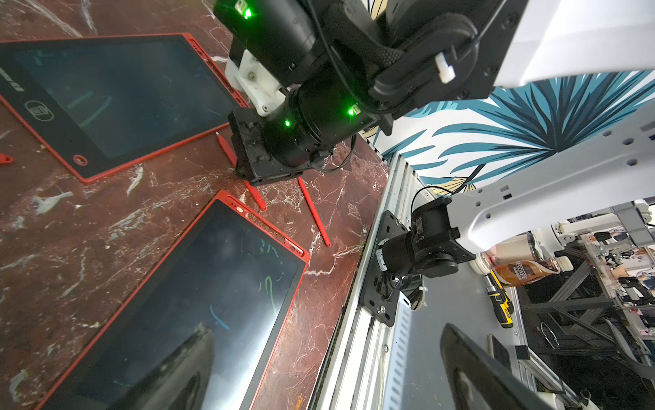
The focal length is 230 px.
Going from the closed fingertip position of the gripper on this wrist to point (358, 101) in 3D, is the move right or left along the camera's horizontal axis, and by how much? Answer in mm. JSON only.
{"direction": "right", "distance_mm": 21}

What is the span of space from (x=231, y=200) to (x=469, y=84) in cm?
26.3

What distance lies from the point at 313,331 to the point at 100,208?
0.253 m

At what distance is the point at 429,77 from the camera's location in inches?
5.10

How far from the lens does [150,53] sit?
0.974 ft

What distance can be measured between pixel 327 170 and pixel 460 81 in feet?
0.955

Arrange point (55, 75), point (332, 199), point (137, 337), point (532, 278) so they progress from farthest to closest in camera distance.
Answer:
point (532, 278), point (332, 199), point (55, 75), point (137, 337)

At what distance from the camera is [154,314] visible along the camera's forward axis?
0.203m

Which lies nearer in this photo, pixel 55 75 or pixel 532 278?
pixel 55 75

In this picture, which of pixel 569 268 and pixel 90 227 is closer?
pixel 90 227

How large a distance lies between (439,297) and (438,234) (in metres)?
0.237

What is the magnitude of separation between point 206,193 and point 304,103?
168 mm

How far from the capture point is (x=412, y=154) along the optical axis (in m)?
0.619

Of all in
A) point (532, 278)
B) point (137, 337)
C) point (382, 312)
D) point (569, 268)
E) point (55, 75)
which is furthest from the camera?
point (532, 278)

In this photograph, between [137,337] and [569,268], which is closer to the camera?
[137,337]

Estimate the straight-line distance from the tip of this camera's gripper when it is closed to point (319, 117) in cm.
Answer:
14.3

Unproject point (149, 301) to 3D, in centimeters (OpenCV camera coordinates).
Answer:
(-15.8, 8.1, 20.4)

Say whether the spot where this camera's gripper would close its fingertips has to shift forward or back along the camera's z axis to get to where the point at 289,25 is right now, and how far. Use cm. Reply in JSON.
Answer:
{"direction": "forward", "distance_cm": 4.0}

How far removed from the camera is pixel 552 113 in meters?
0.459

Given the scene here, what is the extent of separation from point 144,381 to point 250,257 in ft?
0.693

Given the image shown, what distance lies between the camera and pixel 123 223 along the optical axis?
21.7cm

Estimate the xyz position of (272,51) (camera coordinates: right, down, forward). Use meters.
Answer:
(-0.034, -0.090, 0.144)

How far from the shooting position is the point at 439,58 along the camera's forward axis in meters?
0.120

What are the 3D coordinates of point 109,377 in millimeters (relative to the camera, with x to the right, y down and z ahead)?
(-165, 124, 174)

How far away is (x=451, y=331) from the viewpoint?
0.088 m

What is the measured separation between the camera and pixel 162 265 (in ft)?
0.722

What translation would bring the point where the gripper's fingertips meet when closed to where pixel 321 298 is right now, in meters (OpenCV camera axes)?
(-0.007, 0.071, 0.219)
